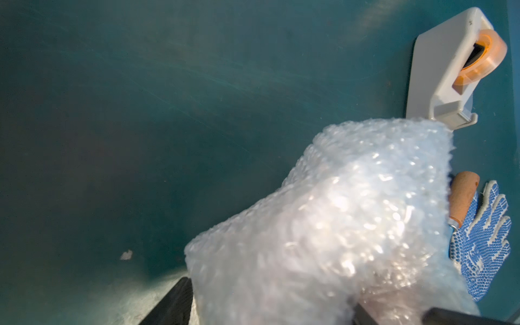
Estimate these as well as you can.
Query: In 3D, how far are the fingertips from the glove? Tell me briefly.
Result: The glove is 12.8 in away.
